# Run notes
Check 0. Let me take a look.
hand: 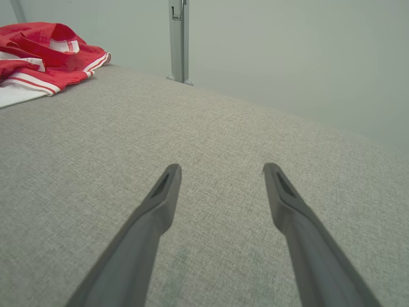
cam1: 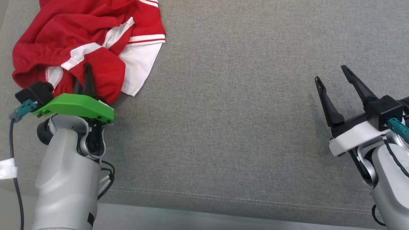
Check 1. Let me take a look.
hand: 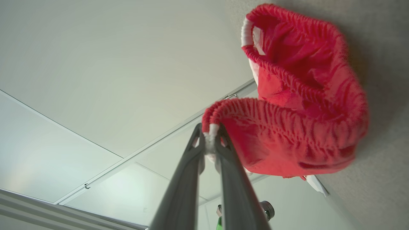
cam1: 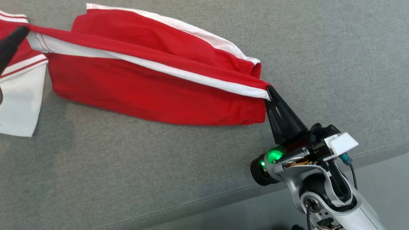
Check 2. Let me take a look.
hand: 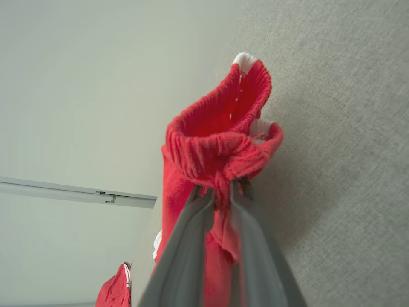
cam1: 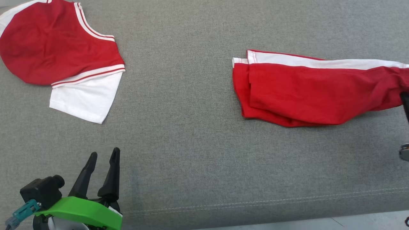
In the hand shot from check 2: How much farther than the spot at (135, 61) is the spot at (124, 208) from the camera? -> By about 33.1 centimeters.
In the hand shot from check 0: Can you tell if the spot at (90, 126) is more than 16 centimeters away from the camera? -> yes
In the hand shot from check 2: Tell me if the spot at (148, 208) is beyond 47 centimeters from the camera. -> yes
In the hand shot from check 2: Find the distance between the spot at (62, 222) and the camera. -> Estimated at 85.5 centimeters.
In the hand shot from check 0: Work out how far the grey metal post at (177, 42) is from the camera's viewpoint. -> Roughly 66.8 centimeters.
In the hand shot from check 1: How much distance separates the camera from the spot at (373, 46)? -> Estimated at 7.6 centimeters.
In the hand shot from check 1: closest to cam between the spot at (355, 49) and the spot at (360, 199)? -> The nearer one is the spot at (355, 49).
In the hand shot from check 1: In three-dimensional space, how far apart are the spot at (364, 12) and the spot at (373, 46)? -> Around 1.9 centimeters, point to point.
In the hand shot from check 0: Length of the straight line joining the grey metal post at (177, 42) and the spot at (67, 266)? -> I get 68.4 centimeters.
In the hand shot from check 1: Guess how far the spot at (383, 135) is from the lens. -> Close to 10.9 centimeters.
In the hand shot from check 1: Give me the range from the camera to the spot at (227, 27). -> It's about 59.2 centimeters away.
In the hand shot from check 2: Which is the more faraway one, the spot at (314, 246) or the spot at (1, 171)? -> The spot at (1, 171) is more distant.
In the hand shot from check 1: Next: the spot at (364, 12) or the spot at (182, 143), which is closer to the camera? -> That's the spot at (364, 12).
